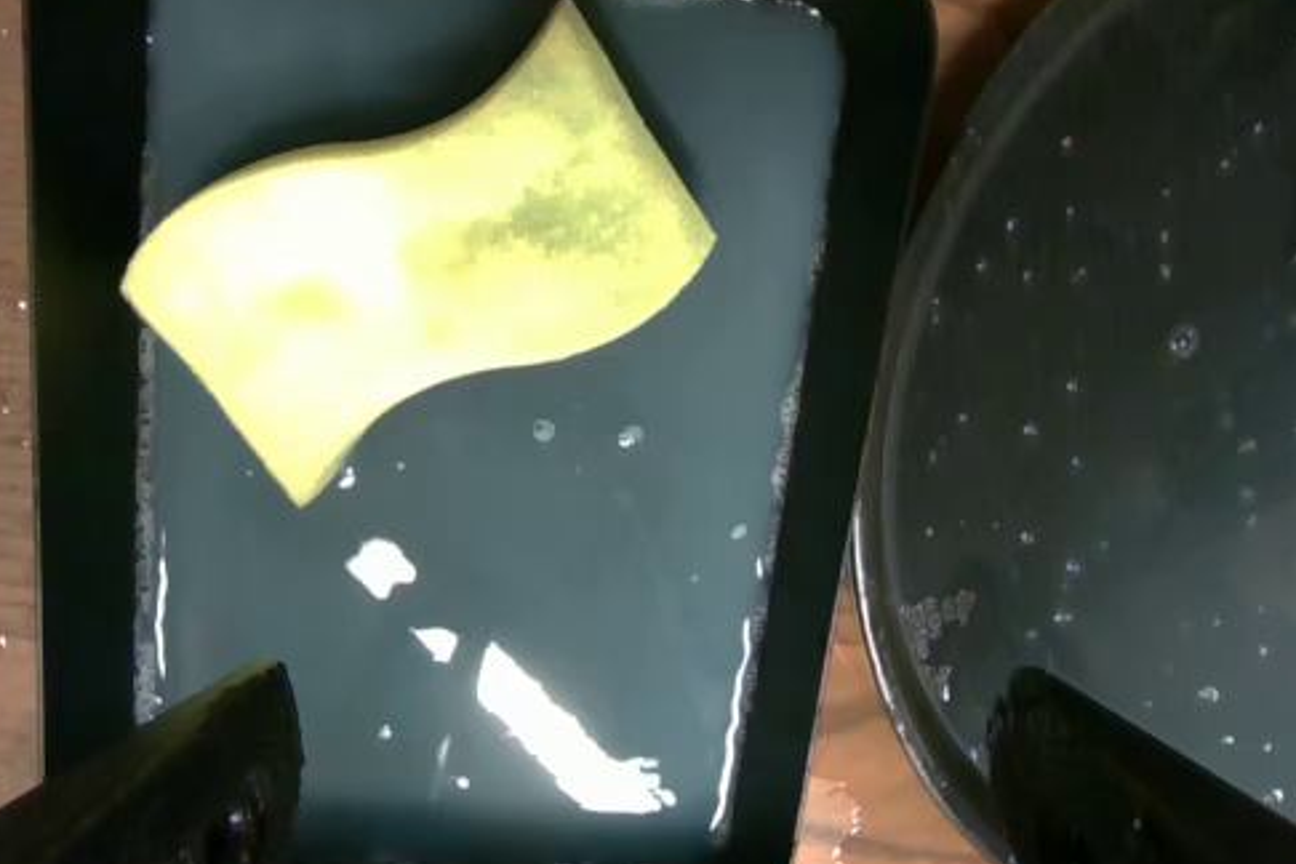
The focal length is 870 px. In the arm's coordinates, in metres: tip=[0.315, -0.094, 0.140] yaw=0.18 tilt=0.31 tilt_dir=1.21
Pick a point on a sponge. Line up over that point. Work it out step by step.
Sponge: at (382, 268)
Where the gripper would land: (557, 427)
Offset right in the picture ≈ -0.040 m
Offset up in the picture ≈ 0.043 m
Picture right, in the arm's axes = (cos(yaw), sin(yaw)) = (cos(0.18), sin(0.18)) = (0.984, 0.179)
Picture up, in the arm's axes = (-sin(yaw), cos(yaw)) = (-0.179, 0.984)
Move = offset right × picture right + offset up × picture up = -0.040 × (0.984, 0.179) + 0.043 × (-0.179, 0.984) = (-0.047, 0.035) m
Target = tip + move = (0.315, -0.094) + (-0.047, 0.035) = (0.268, -0.059) m
Length of the move = √((-0.047)² + 0.035²) = 0.059 m
Lined up already (within 0.02 m)? 0.059 ≥ 0.02, so no
